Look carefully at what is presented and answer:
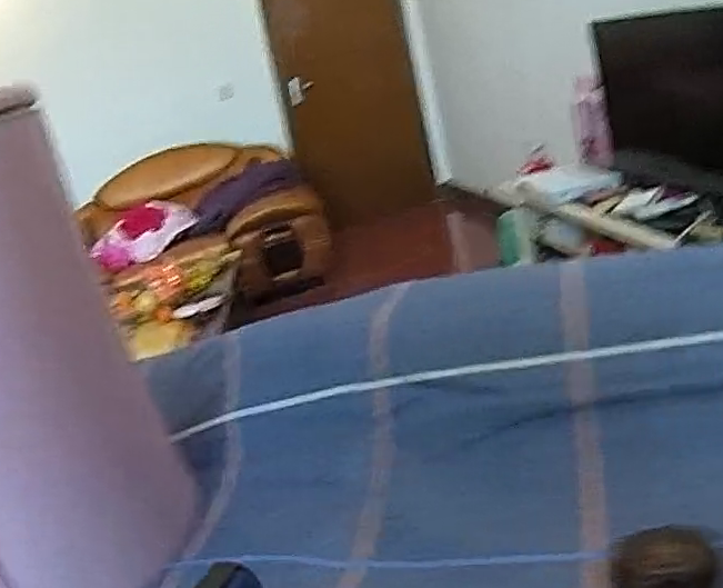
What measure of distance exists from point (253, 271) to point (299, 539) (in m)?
2.97

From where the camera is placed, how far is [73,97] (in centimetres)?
386.7

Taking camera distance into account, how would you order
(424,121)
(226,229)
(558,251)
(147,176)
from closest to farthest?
(558,251) → (226,229) → (147,176) → (424,121)

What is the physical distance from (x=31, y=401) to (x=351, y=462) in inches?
5.65

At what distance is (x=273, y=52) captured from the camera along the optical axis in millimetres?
4051

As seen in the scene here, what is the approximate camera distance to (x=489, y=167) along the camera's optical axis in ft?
11.75

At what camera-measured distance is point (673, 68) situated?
156.6 cm

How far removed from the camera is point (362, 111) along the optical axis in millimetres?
4226

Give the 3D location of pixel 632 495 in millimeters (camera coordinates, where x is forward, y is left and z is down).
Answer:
(230, -99, 75)

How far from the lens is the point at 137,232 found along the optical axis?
11.016 feet

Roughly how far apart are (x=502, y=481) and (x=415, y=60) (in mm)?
4267

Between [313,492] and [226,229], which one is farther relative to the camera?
[226,229]

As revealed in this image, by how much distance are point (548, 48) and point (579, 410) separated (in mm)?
2590

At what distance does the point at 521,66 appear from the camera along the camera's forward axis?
9.343ft

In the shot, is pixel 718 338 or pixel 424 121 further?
pixel 424 121

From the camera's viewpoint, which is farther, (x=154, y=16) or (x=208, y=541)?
(x=154, y=16)

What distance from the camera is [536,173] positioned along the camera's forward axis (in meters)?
2.27

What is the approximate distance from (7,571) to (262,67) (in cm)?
413.1

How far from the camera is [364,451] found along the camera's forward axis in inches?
11.78

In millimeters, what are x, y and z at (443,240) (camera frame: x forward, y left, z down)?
(3568, -427, -280)

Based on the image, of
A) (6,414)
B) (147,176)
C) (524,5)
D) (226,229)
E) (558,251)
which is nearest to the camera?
(6,414)

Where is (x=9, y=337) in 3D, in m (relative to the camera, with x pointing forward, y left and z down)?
(0.241, 0.140, 0.012)

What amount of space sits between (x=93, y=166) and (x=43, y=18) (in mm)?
1036
